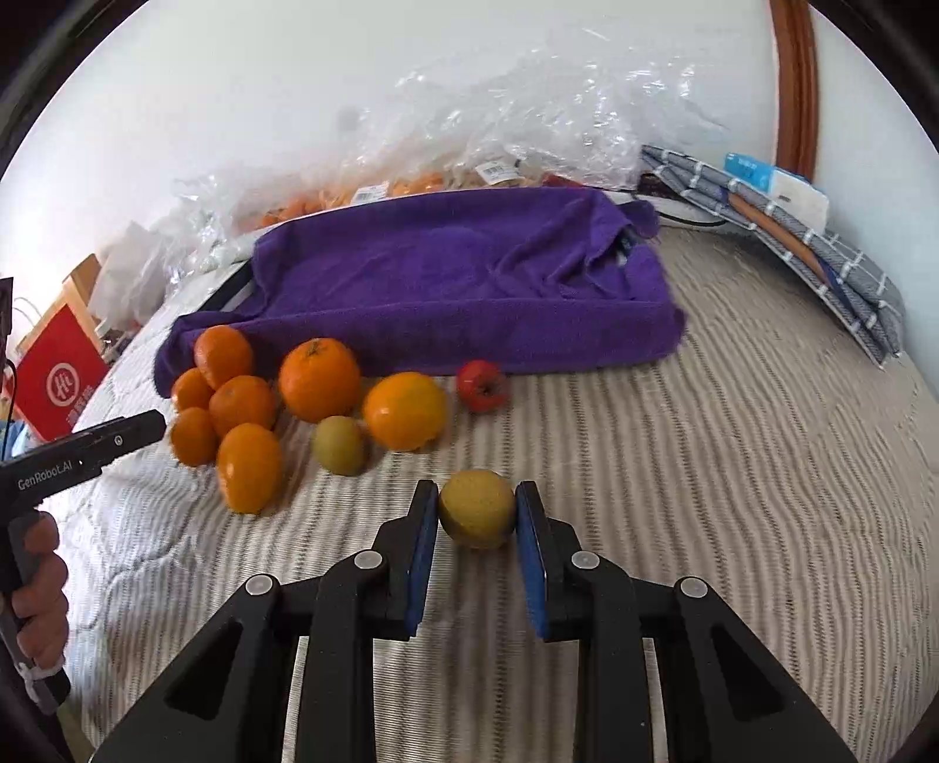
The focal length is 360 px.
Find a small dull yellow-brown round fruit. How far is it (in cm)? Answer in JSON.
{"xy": [477, 499], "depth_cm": 10.6}
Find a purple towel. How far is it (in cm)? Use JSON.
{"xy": [513, 276], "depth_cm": 22.8}
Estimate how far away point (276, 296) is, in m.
0.273
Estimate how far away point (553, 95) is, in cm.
29.9
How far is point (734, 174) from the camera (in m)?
0.304
